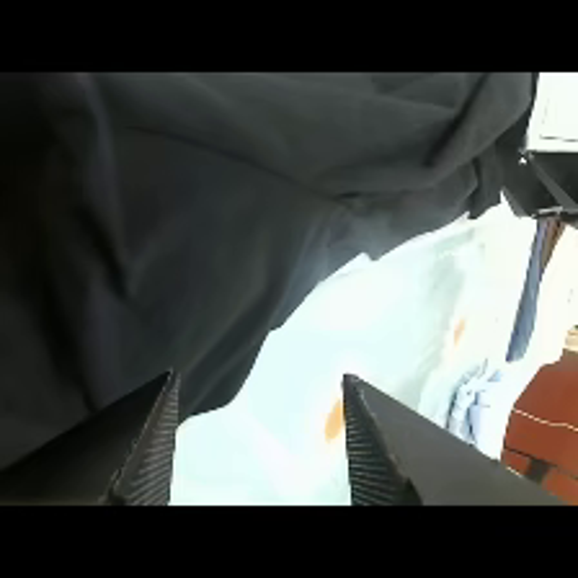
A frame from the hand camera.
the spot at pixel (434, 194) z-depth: 0.508 meters
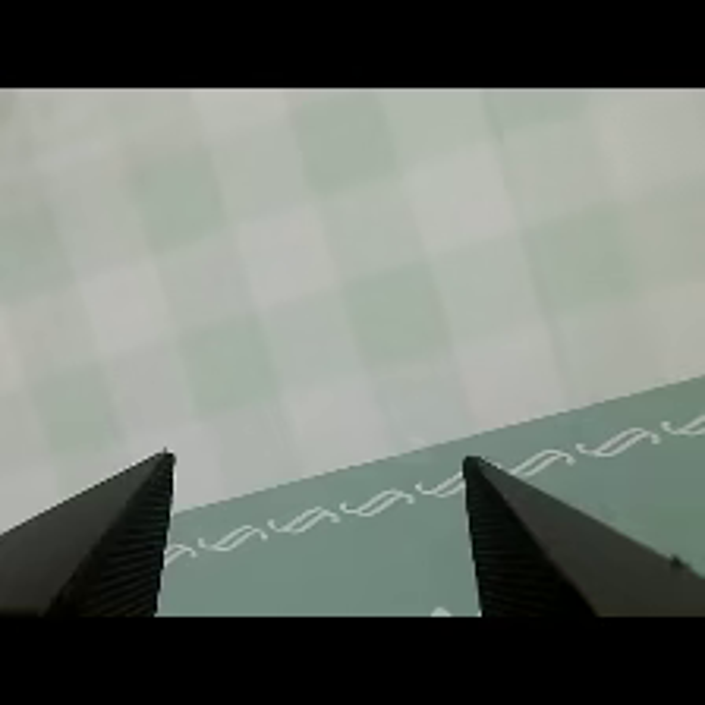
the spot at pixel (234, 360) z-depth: 0.338 meters
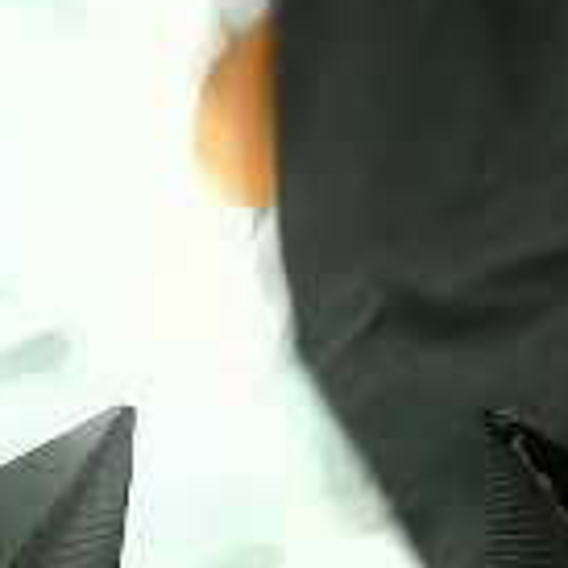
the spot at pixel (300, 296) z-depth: 0.200 meters
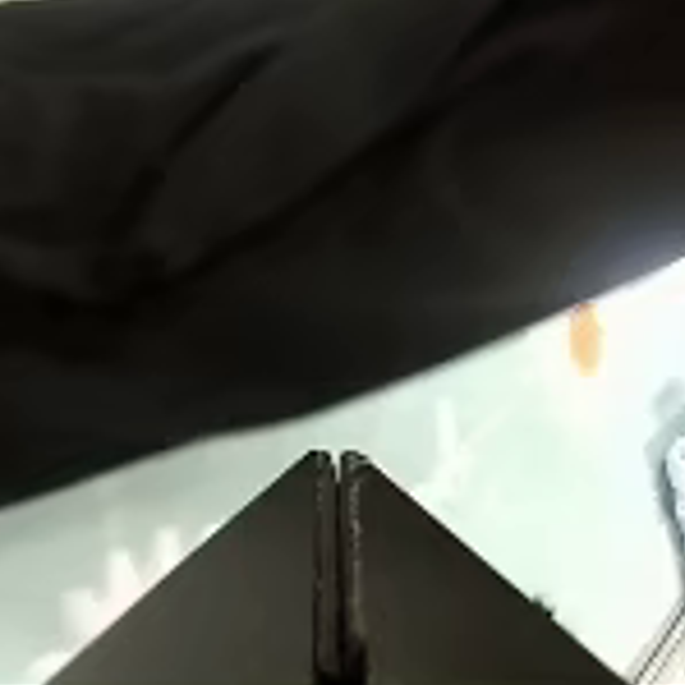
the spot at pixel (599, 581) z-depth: 0.596 meters
